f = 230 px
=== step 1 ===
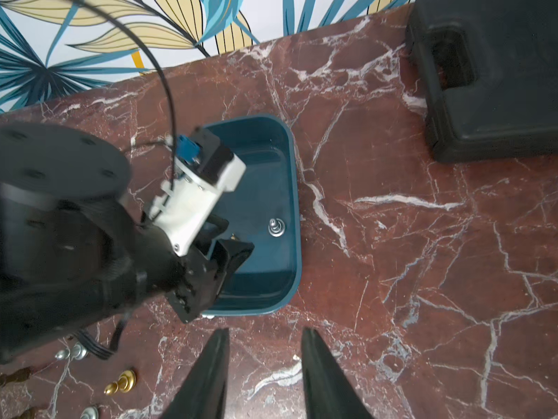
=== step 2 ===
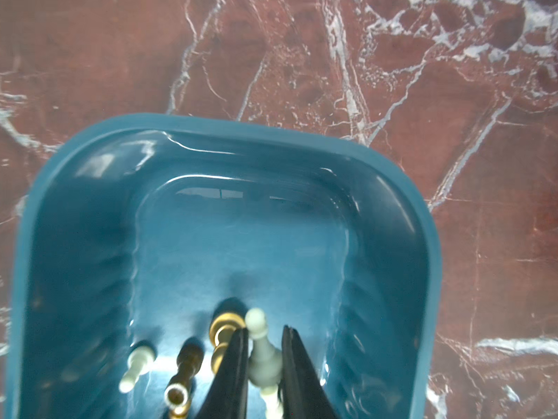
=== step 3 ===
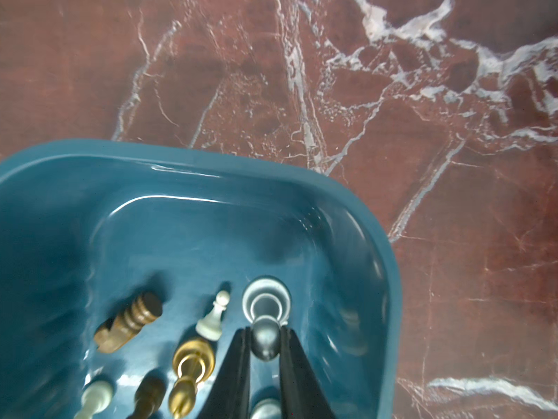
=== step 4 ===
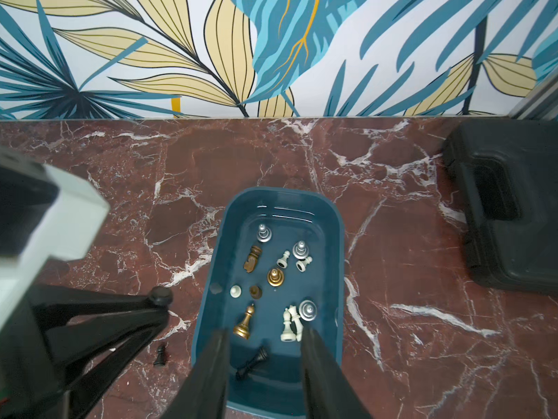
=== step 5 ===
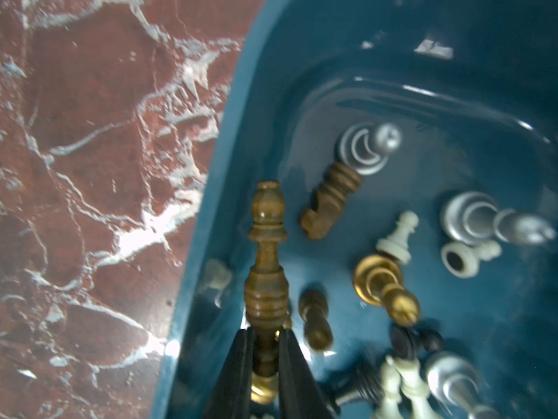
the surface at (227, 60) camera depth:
0.130 metres.
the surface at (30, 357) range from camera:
0.154 metres.
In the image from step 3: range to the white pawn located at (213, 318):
0.138 metres.
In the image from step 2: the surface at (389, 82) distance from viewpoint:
0.160 metres.
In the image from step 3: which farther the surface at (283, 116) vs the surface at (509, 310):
The surface at (509, 310).
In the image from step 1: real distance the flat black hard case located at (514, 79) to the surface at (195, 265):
0.395 metres.
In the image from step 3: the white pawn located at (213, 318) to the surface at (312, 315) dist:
0.061 metres.
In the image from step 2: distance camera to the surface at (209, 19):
0.146 metres.
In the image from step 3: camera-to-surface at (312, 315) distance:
0.151 metres.
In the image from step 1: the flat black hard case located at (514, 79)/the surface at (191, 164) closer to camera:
The surface at (191, 164).
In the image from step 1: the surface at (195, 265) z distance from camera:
0.193 metres.
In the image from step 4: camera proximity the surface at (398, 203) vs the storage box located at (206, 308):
The storage box located at (206, 308).
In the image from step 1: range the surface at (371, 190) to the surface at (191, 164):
0.260 metres.
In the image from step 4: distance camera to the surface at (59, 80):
0.446 metres.
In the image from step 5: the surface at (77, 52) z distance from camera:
0.132 metres.
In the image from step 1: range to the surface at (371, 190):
0.345 metres.
